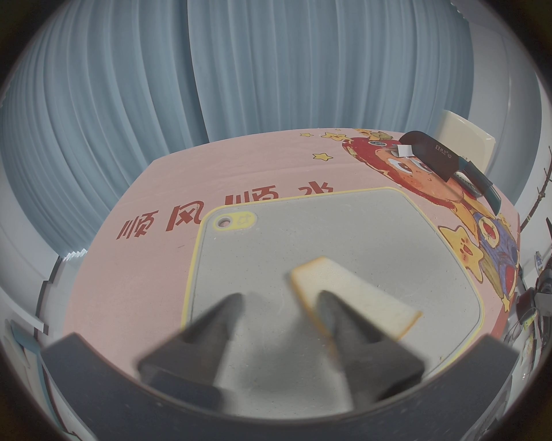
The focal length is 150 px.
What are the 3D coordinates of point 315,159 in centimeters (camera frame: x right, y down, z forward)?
(7.2, -11.3, 25.8)

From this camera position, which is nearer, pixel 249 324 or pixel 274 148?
pixel 249 324

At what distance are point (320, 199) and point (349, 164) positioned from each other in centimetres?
13.1

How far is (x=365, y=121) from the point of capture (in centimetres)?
91.9

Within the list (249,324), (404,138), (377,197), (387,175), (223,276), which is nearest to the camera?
(249,324)

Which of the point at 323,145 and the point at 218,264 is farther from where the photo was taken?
the point at 323,145

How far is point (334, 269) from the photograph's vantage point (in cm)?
10.4

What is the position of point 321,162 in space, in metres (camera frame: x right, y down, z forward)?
(0.078, -0.101, 0.244)

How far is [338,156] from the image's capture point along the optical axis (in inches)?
10.46

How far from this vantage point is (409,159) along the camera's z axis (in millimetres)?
263

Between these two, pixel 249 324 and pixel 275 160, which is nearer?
pixel 249 324

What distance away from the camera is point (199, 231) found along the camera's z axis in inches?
5.68

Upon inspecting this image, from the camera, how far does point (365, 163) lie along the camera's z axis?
9.52 inches

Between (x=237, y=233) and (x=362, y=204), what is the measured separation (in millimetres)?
142

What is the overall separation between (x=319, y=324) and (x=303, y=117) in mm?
1034

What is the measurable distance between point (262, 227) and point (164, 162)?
40.9 centimetres

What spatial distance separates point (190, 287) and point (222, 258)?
0.116ft

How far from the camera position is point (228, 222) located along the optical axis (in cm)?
15.2

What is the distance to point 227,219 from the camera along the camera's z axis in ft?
0.506

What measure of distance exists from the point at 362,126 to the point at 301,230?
1.231 meters

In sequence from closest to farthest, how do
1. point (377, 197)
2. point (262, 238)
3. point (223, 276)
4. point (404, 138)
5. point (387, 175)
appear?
point (223, 276), point (262, 238), point (377, 197), point (387, 175), point (404, 138)

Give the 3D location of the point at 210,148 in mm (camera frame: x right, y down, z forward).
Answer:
(-182, -200, 369)

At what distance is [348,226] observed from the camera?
0.446 ft
